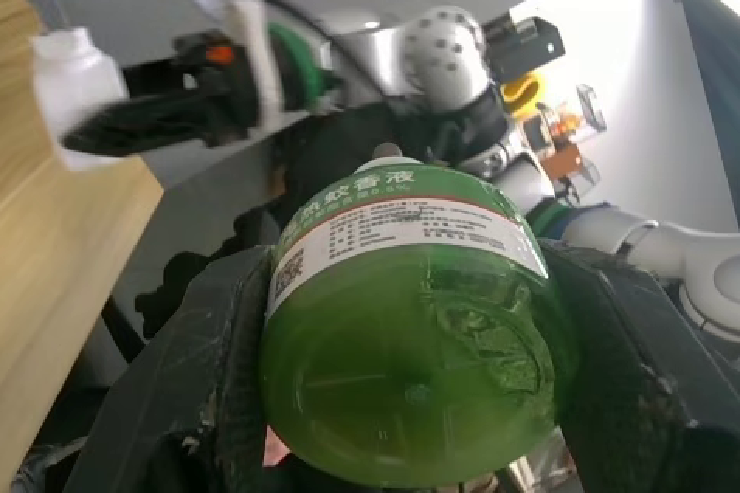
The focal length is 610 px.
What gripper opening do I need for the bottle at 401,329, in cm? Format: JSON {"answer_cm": 3.9}
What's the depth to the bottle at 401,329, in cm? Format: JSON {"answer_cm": 7.1}
